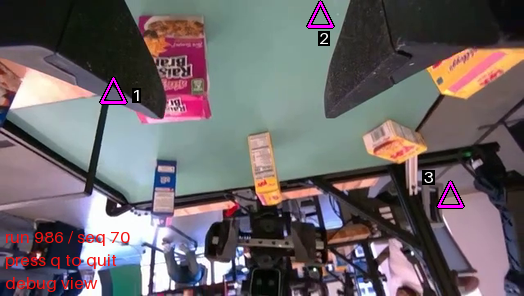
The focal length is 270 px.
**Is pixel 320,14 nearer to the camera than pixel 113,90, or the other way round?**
pixel 113,90

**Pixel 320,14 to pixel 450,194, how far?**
About 4.22 m apart.

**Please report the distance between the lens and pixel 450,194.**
Roughly 3.63 m.

